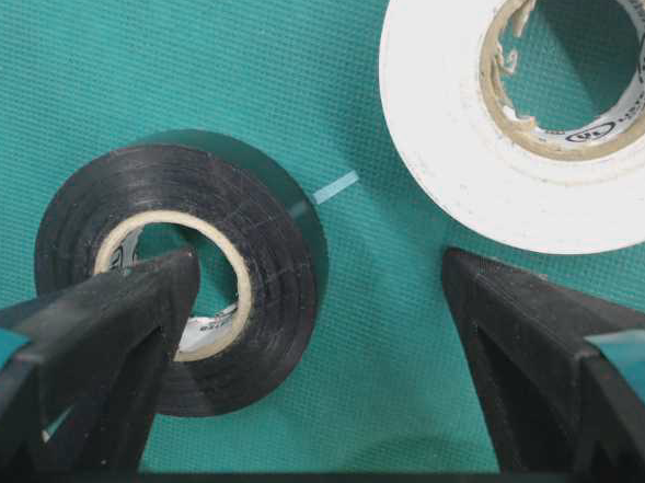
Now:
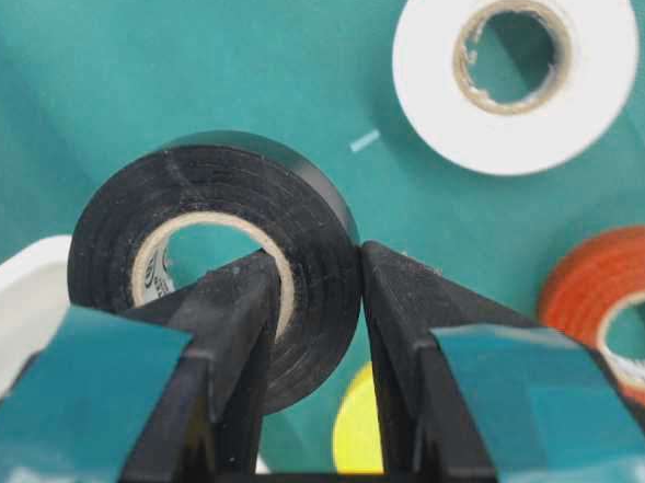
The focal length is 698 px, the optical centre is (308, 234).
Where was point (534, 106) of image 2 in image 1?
[616, 146]
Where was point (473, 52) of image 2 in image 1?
[513, 53]
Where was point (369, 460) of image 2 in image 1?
out of view
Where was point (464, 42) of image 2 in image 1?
[500, 37]
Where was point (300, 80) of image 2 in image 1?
[233, 93]
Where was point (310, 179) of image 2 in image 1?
moved
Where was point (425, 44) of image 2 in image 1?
[433, 40]
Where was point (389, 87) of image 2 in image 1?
[372, 104]
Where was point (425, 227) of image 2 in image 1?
[428, 316]
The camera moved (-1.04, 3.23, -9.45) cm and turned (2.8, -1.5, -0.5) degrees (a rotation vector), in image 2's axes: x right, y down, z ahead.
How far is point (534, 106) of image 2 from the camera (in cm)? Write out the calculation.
In image 1: (616, 146)
Lens distortion: small
Without the rotation = (616, 146) rotated by (-2.8, 1.5, 0.5) degrees = (637, 182)
Parallax in x = 637 - 534 = 103 px
Pixels from centre = 637 - 308 = 329 px
Depth = (focal length * move right - pixels from centre * move ahead) / parallax = (698 * (-1.04) - 329 * (-9.45)) / 103 = (-725.92 - (-3109.05)) / 103 = 2383.13 / 103 = 23.1 cm
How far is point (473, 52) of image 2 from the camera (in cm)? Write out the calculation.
In image 1: (513, 53)
Lens distortion: small
Without the rotation = (513, 53) rotated by (-2.8, 1.5, 0.5) degrees = (532, 90)
Parallax in x = 532 - 473 = 59 px
Pixels from centre = 532 - 308 = 224 px
Depth = (focal length * move right - pixels from centre * move ahead) / parallax = (698 * (-1.04) - 224 * (-9.45)) / 59 = (-725.92 - (-2116.8)) / 59 = 1390.88 / 59 = 23.6 cm
